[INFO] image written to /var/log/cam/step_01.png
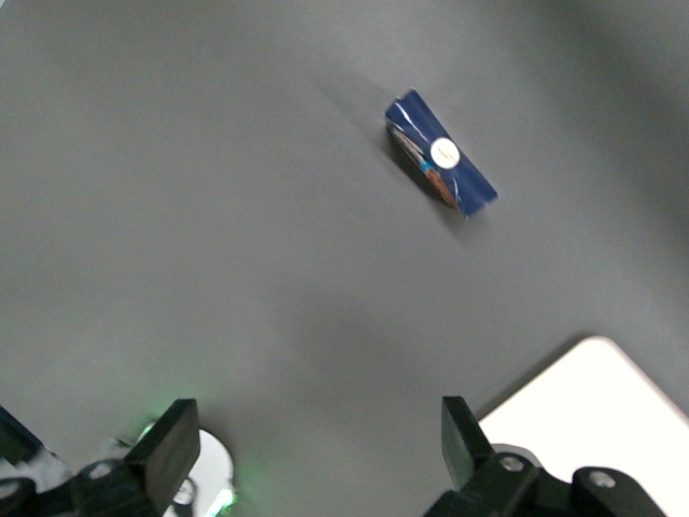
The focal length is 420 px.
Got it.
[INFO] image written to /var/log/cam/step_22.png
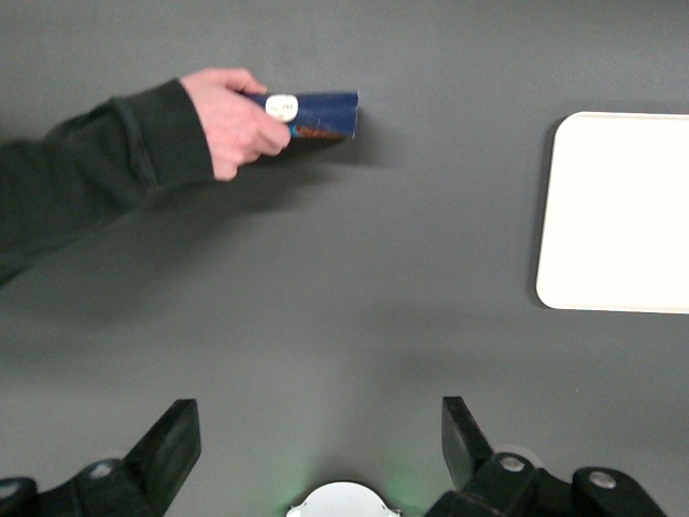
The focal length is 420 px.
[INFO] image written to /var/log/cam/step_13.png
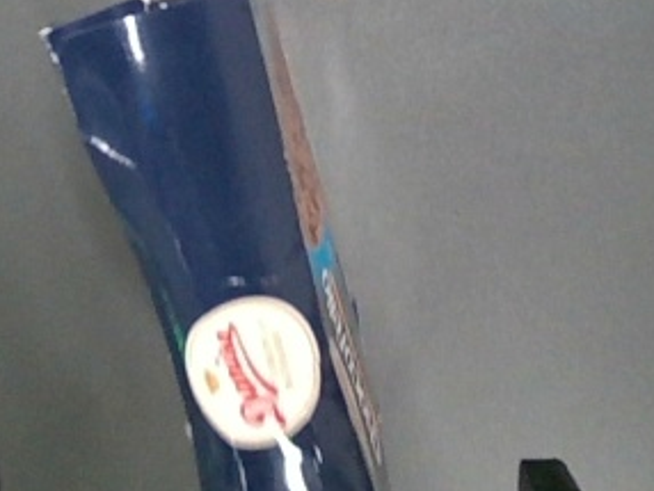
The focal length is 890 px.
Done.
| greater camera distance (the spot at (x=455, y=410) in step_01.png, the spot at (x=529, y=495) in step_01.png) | the spot at (x=455, y=410) in step_01.png |
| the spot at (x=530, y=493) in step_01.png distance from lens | 10 cm |
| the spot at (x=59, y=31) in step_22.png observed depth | 45 cm |
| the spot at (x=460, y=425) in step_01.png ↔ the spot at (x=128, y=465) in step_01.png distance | 9 cm |
